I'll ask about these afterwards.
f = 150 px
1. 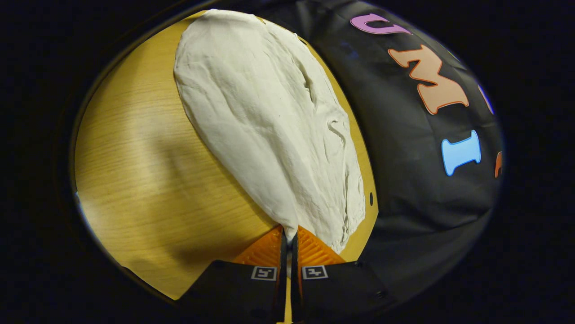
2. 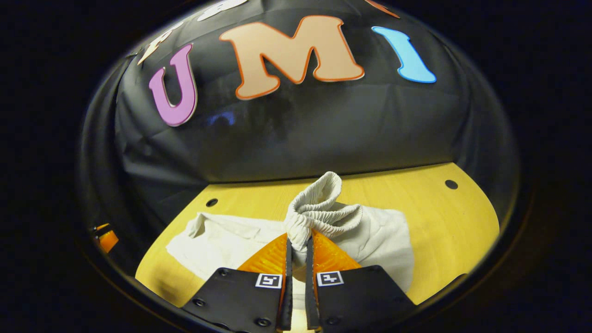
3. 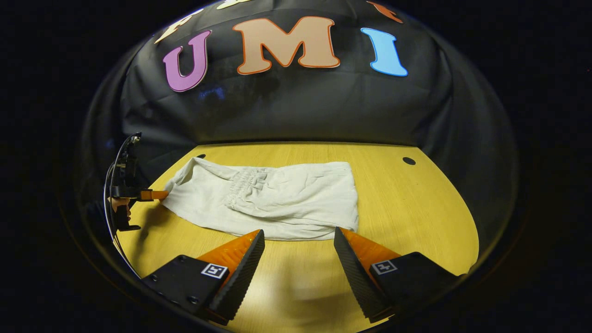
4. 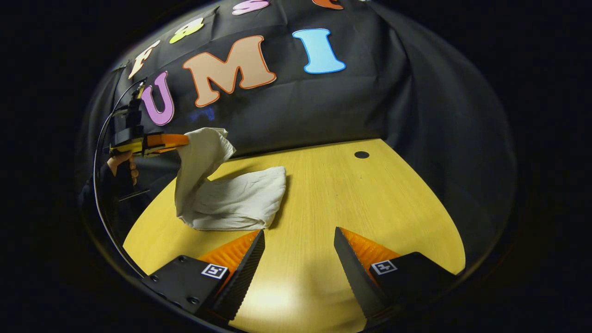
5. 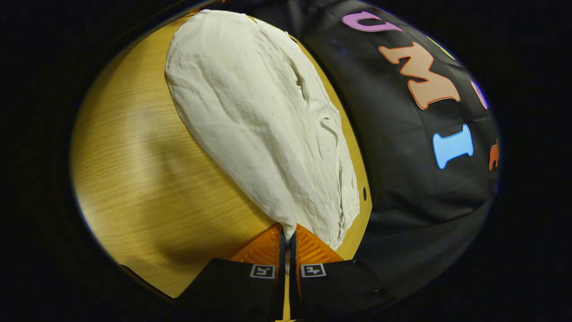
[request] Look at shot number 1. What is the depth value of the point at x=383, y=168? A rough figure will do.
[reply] 20 inches
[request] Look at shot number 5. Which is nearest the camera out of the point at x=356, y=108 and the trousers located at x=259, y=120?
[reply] The trousers located at x=259, y=120
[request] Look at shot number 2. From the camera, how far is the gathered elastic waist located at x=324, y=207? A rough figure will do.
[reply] 6 inches
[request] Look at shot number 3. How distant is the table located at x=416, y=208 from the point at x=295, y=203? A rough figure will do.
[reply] 12 inches
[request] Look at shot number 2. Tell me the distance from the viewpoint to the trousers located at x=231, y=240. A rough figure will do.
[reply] 12 inches
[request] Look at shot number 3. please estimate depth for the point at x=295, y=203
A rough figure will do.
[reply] 12 inches
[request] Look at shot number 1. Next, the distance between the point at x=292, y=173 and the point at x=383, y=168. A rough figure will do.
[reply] 21 inches
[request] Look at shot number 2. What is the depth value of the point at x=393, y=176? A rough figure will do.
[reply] 16 inches
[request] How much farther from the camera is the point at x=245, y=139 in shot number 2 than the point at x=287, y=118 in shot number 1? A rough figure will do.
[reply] 10 inches
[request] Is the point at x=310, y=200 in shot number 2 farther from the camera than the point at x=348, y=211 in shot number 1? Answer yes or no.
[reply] No
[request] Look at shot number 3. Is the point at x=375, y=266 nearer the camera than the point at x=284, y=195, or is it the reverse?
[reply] The point at x=375, y=266
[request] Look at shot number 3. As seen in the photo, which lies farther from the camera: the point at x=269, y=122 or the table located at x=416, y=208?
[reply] The point at x=269, y=122
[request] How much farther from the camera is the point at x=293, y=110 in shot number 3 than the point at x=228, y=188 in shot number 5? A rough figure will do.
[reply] 15 inches
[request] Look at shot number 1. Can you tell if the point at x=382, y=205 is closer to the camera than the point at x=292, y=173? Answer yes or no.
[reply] No
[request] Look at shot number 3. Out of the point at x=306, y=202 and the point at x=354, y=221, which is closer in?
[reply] The point at x=354, y=221
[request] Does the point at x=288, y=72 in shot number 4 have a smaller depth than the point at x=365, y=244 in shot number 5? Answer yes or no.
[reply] Yes
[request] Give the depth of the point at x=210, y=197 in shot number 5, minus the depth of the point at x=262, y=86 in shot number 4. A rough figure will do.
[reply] -15 inches
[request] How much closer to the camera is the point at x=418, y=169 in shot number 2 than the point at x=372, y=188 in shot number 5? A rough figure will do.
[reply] 6 inches
